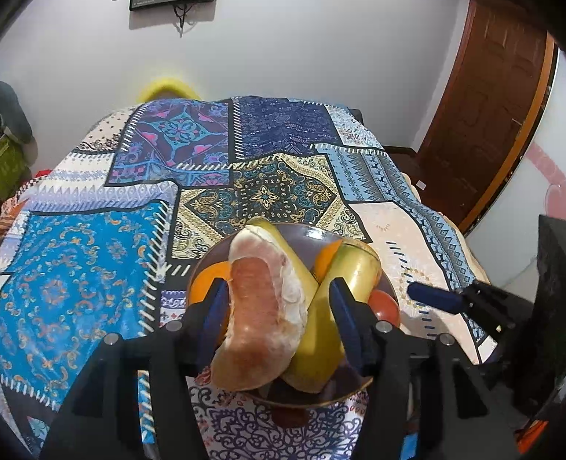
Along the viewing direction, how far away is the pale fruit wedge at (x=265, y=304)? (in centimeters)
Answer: 12 centimeters
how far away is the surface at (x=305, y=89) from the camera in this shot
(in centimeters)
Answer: 115 centimeters
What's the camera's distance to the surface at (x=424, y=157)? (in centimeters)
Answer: 176 centimeters
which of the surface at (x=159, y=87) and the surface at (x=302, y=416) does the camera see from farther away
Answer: the surface at (x=159, y=87)
